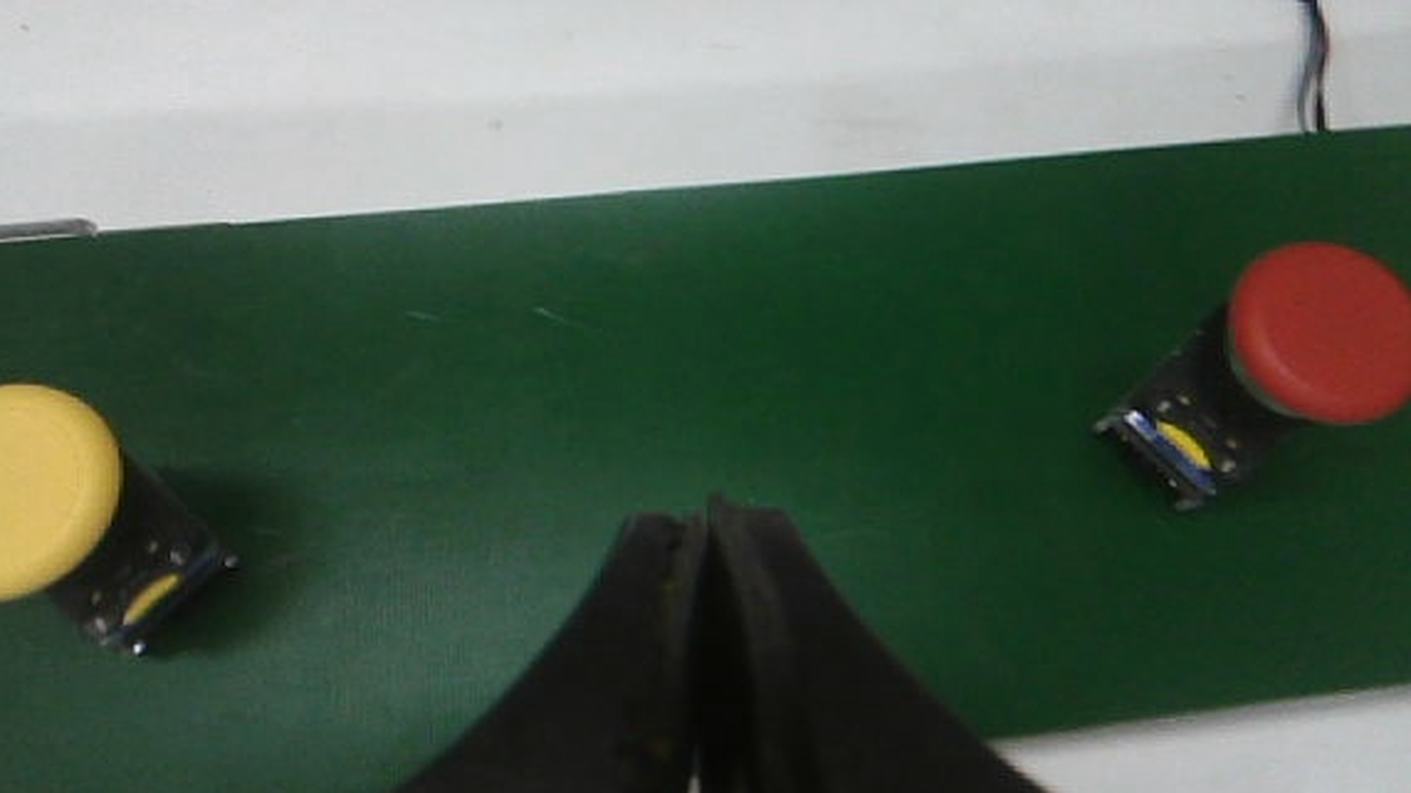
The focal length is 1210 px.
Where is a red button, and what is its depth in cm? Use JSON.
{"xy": [1325, 319], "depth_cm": 24.6}
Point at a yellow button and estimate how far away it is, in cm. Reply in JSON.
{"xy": [18, 460], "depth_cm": 22.2}
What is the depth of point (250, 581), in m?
0.277
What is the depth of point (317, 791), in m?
0.262
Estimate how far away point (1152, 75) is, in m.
0.423
